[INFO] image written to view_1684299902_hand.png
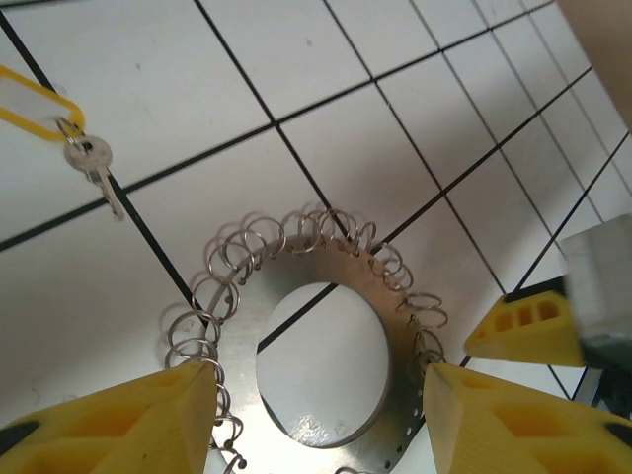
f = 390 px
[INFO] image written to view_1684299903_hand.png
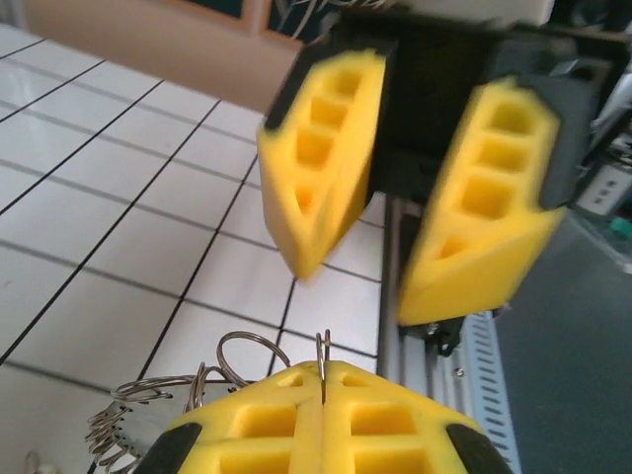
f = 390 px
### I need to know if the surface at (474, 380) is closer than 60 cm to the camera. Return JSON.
{"estimate": true}

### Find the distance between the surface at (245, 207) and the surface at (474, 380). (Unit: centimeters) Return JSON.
{"estimate_cm": 32.3}

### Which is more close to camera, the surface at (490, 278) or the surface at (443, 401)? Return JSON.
{"estimate": "surface at (490, 278)"}

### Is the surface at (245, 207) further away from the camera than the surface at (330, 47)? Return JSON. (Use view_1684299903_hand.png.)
{"estimate": true}

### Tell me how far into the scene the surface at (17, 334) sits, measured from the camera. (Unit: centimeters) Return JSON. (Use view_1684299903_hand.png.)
{"estimate_cm": 31.1}

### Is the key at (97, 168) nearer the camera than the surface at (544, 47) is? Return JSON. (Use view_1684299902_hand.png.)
{"estimate": true}

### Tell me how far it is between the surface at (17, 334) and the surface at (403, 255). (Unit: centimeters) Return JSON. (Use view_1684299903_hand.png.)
{"estimate_cm": 40.1}

